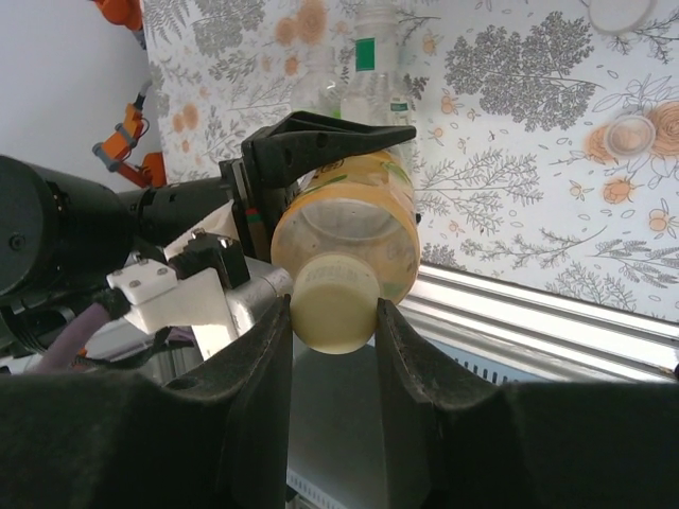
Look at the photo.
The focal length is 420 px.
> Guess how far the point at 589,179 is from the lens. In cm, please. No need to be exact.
34 cm
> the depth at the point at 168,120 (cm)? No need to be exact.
70 cm
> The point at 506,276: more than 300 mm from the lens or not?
yes
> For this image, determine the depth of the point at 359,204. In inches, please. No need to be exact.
7 in
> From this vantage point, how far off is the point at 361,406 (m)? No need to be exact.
0.60 m
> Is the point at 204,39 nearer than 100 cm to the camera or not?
yes
